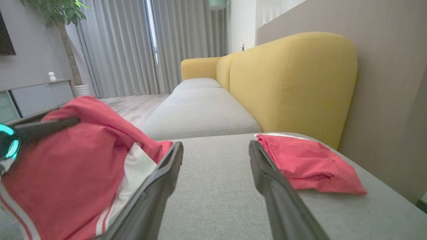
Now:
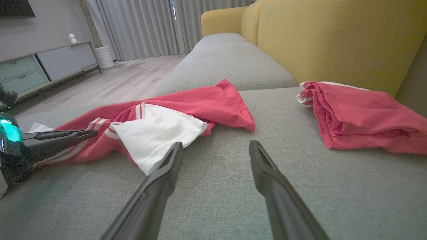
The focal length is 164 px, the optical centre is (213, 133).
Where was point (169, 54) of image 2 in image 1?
[150, 93]
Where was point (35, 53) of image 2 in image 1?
[10, 89]
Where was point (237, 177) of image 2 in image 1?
[199, 220]
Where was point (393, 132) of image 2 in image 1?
[319, 176]
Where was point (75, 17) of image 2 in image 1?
[57, 57]
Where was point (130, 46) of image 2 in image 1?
[111, 85]
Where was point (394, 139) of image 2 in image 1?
[320, 182]
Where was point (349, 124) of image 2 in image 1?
[285, 171]
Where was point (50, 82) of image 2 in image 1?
[20, 118]
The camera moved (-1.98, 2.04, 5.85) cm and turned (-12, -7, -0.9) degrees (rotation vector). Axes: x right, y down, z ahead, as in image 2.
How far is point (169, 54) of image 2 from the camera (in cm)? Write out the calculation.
Match in image 1: (150, 93)
Lens distortion: small
Without the rotation = (150, 93) rotated by (12, 7, 0.9) degrees = (169, 56)
Disparity in y = 56 - 54 = 2 px, too small to triangulate
Depth ~ 343.1 cm
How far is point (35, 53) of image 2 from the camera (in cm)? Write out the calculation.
Match in image 1: (10, 89)
Lens distortion: too large to triangulate
Depth ~ 165.9 cm
